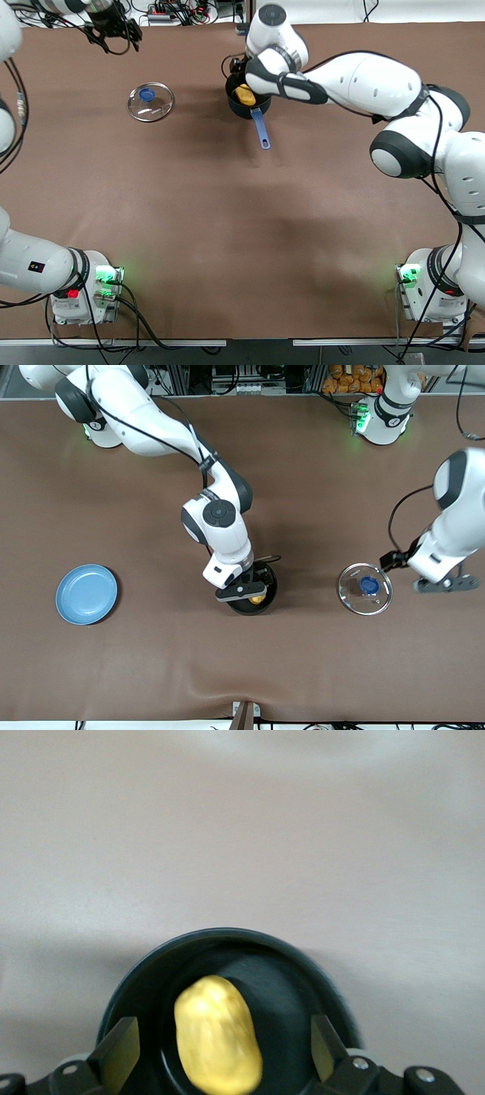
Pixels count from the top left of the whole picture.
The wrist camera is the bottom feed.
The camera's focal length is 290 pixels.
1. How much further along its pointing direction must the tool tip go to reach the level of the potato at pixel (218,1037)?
4.1 cm.
